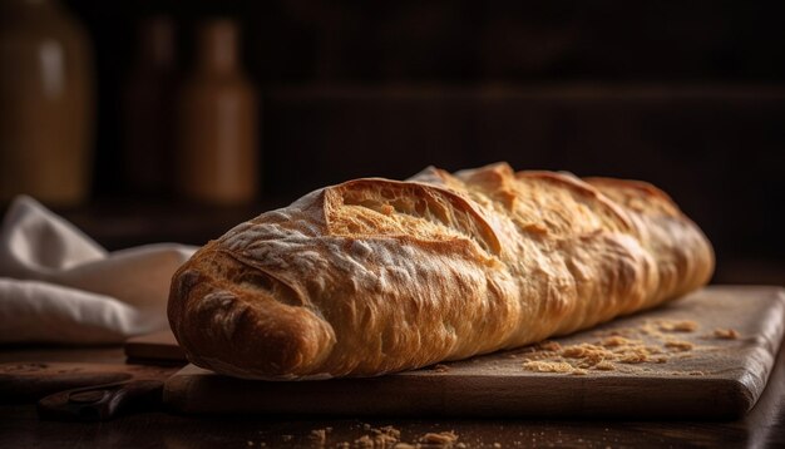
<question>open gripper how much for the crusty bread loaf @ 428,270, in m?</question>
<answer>0.10</answer>
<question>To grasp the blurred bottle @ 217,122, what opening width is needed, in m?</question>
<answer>0.08</answer>
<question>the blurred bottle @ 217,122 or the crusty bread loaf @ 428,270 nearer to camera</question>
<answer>crusty bread loaf</answer>
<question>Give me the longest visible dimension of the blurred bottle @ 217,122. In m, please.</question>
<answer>0.20</answer>
